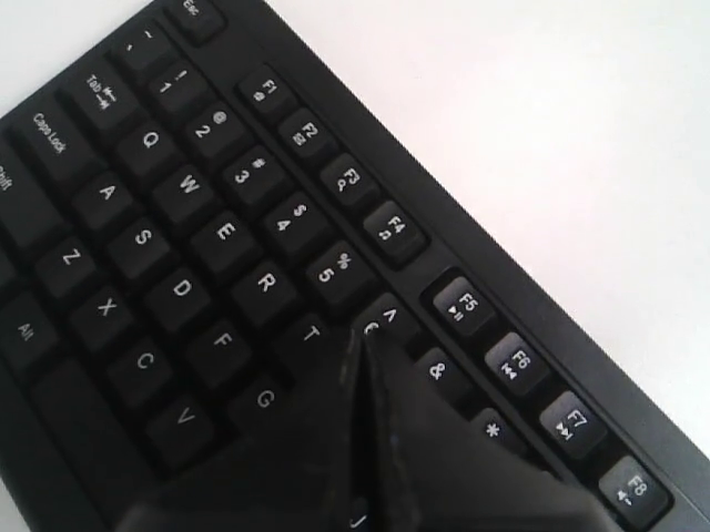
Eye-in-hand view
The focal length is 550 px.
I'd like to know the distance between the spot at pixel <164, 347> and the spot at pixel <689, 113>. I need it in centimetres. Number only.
17.8
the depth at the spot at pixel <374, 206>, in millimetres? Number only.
150
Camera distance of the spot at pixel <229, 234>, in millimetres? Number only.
151
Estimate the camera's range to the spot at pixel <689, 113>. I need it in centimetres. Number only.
18.0
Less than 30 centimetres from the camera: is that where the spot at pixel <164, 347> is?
yes
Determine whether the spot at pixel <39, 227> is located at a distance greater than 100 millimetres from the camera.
yes
